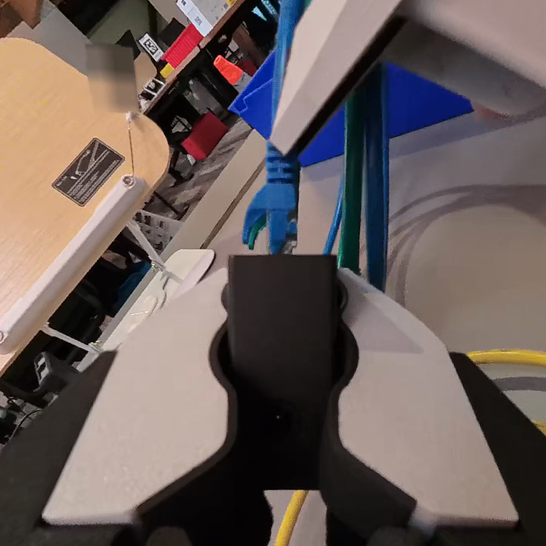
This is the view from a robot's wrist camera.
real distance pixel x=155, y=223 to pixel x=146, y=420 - 97.1 in
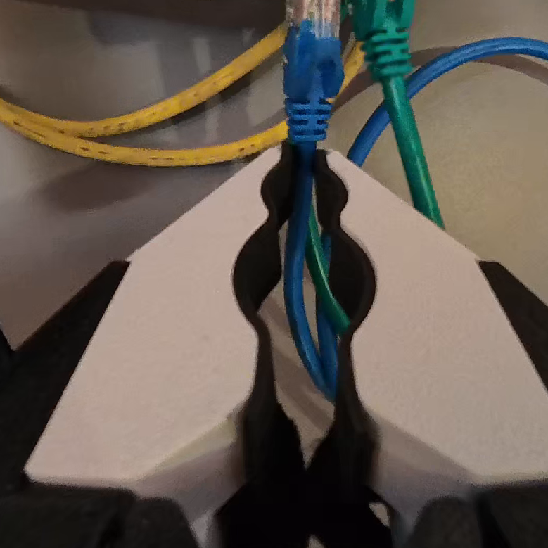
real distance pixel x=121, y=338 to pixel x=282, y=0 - 6.6 in
